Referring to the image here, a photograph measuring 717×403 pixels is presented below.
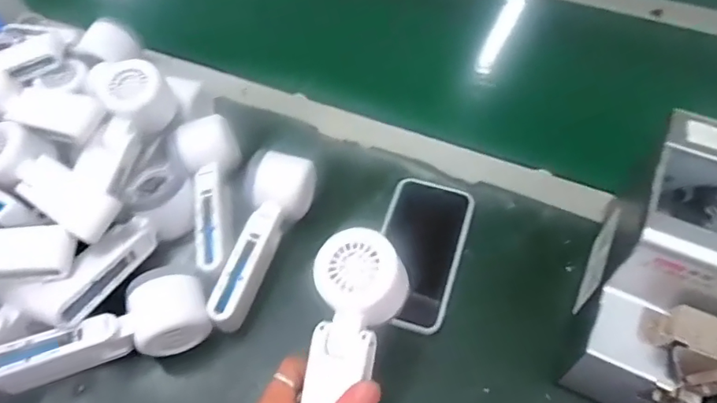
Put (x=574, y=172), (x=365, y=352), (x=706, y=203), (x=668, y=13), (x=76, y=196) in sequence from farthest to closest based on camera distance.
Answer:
(x=574, y=172), (x=668, y=13), (x=76, y=196), (x=706, y=203), (x=365, y=352)

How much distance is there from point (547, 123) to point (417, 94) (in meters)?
0.23

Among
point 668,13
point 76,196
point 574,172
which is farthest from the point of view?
point 574,172

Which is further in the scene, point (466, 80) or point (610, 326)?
point (466, 80)

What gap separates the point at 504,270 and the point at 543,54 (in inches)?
17.77

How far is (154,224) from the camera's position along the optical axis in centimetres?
46.9

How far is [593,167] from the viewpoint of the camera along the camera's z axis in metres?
0.84

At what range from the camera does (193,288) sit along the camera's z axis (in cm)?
44.2

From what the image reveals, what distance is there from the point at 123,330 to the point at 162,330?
0.03m

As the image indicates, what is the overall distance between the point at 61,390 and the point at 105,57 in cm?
34.6

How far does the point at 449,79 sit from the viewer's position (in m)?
0.90

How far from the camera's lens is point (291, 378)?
0.36 metres

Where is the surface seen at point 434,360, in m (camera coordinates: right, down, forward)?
(0.060, 0.125, 0.421)

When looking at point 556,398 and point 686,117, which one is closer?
point 686,117

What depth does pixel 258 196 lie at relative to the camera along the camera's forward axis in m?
0.47

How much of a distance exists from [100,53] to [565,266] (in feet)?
1.72

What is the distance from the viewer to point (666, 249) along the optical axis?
0.33m

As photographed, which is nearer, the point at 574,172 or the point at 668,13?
the point at 668,13

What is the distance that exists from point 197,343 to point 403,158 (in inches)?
10.03

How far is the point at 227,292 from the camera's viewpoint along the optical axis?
430 millimetres

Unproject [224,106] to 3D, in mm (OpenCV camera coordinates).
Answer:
(-145, -102, 574)

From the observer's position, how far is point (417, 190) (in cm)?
50.8

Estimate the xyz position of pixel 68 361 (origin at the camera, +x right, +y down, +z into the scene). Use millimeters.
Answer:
(-220, 122, 404)
